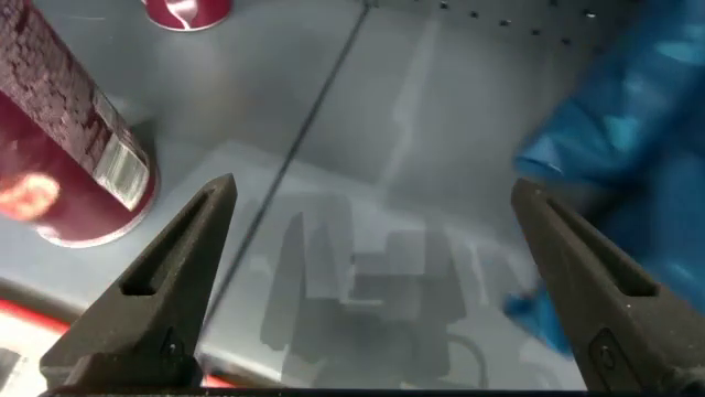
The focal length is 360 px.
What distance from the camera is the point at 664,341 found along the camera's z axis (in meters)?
0.065

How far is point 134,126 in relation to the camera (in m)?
0.244

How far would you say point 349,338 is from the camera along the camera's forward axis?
0.189m

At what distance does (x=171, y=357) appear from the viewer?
73mm

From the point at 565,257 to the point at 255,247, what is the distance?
161 mm

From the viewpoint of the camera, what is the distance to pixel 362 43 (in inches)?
11.51

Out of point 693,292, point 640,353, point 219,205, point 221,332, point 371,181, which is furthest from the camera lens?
point 371,181

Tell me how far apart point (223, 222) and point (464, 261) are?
153 mm

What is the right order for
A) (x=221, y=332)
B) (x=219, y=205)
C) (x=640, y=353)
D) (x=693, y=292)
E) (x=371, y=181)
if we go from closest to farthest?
1. (x=640, y=353)
2. (x=219, y=205)
3. (x=693, y=292)
4. (x=221, y=332)
5. (x=371, y=181)

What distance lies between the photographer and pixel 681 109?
0.544ft

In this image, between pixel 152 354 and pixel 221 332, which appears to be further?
pixel 221 332

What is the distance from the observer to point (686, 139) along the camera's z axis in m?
0.151

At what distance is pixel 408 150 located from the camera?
0.251 metres

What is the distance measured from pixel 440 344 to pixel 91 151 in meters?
0.193

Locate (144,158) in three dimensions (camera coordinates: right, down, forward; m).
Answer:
(-0.117, -0.023, 0.203)

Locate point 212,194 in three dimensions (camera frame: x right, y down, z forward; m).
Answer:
(-0.042, -0.001, 0.108)

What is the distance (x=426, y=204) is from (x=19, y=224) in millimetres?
240

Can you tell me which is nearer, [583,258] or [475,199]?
[583,258]

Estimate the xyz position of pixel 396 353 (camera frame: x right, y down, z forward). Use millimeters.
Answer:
(24, 81, 188)

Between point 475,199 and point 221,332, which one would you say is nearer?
point 221,332

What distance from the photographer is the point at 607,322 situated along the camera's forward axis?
0.076 meters

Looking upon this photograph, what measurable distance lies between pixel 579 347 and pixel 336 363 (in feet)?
0.407

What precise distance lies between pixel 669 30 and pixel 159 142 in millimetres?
287
